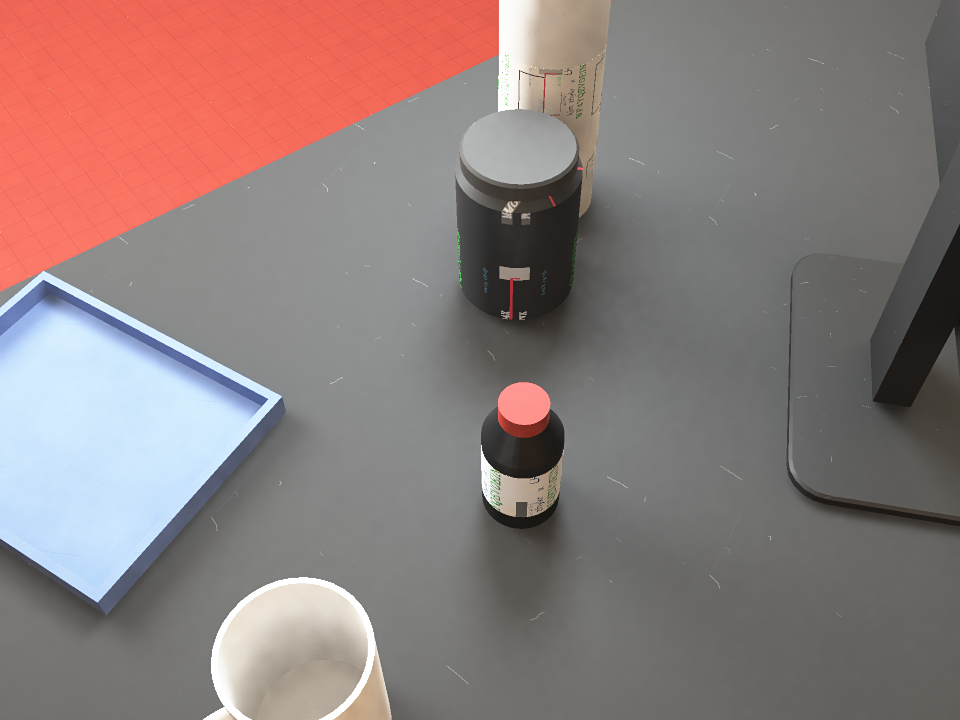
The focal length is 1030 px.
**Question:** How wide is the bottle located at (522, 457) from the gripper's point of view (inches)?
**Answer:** about 1.9 inches

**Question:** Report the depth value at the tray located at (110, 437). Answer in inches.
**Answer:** about 27.5 inches

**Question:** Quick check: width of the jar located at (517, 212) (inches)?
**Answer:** about 3.2 inches

